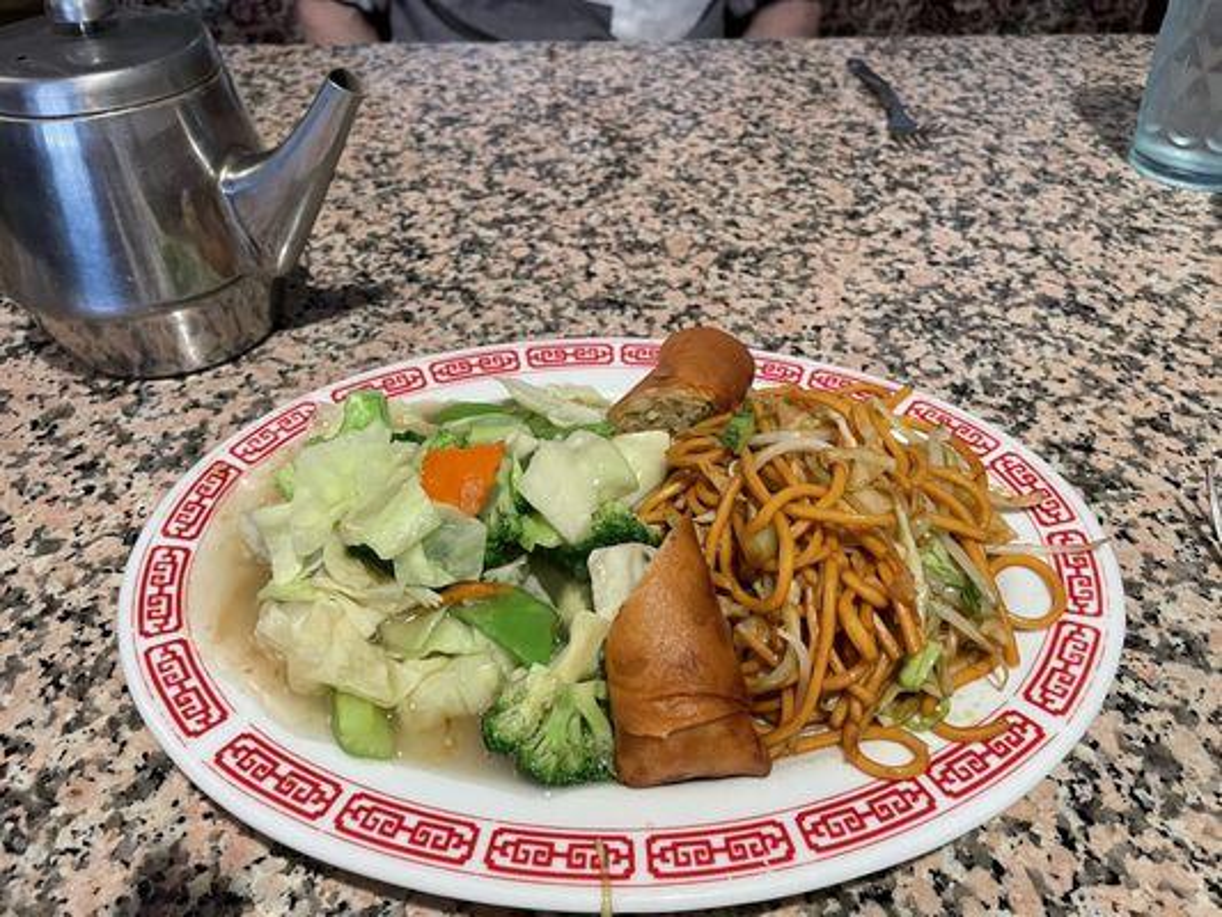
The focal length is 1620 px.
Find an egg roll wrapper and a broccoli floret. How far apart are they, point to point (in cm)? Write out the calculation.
Egg roll wrapper: at (677, 677), depth ≈ 46.3 cm
Broccoli floret: at (558, 714), depth ≈ 47.4 cm
Difference in the image plane ≈ 3.6 cm
Depth difference = 47.4 − 46.3 = 1.1 cm
Total distance = √(difference in the image plane² + depth difference²) = √(3.6² + 1.1²) = 3.8 cm
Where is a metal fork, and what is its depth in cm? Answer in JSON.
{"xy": [893, 106], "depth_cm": 92.5}
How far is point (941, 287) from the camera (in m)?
0.740
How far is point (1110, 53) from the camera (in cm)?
103.5
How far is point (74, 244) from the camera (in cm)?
59.2
